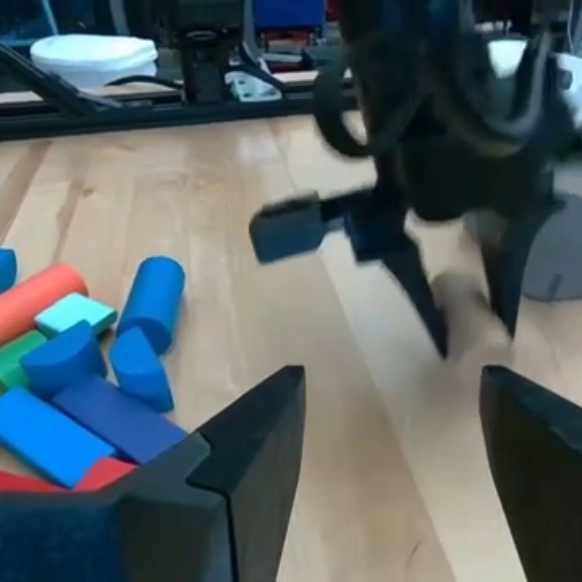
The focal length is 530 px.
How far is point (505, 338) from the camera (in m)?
0.318
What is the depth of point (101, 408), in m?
0.257
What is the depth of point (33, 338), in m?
0.292
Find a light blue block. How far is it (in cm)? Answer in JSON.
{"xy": [75, 309], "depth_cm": 31.1}
